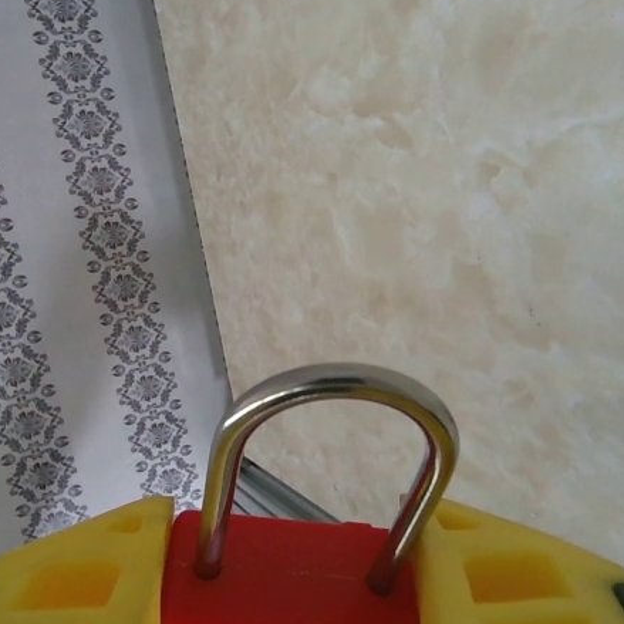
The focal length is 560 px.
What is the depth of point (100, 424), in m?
0.627
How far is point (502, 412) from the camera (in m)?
0.282
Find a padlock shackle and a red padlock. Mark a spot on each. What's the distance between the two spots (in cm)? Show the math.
Padlock shackle: at (287, 390), depth ≈ 7.1 cm
Red padlock: at (293, 586), depth ≈ 8.2 cm
Difference in the image plane ≈ 3.1 cm
Depth difference = 8.2 − 7.1 = 1.1 cm
Total distance = √(difference in the image plane² + depth difference²) = √(3.1² + 1.1²) = 3.3 cm
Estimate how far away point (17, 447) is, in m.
0.588
